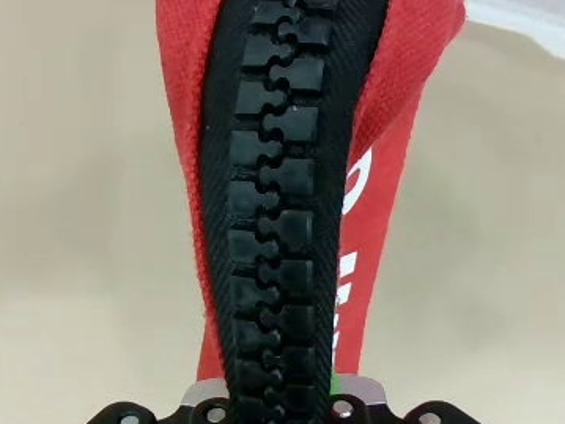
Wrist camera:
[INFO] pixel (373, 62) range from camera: 87 millimeters
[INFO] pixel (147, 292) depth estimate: 389 millimeters
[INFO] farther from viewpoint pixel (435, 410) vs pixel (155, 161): pixel (155, 161)
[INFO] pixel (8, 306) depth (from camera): 401 millimeters
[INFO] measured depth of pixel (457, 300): 382 millimeters
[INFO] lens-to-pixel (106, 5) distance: 320 millimeters
